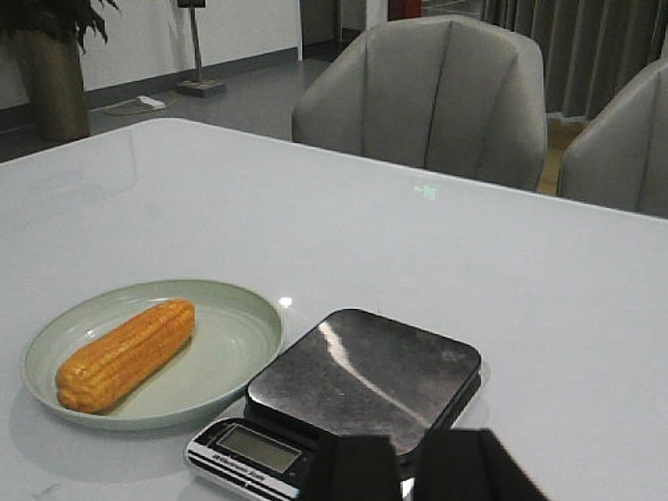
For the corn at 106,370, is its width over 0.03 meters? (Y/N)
Y
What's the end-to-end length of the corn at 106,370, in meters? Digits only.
0.124
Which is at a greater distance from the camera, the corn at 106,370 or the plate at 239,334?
plate
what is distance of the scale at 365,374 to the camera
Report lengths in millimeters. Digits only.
476
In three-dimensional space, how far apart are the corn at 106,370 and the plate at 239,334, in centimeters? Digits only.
12.4
